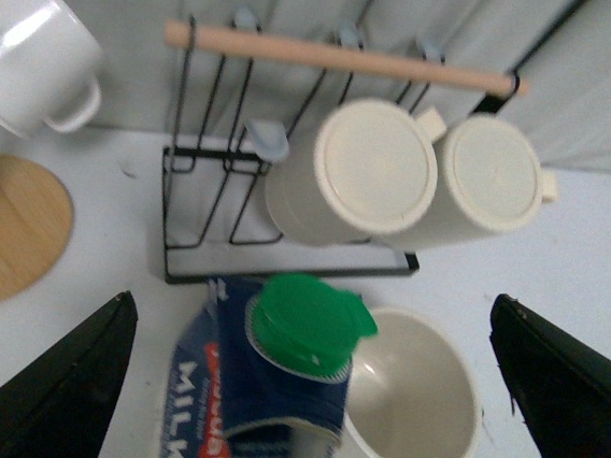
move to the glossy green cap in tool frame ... 0.3 cm to the right, 1.6 cm down, 0.6 cm forward
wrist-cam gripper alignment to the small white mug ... 13.3 cm to the left, 3.4 cm up
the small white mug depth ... 20.8 cm
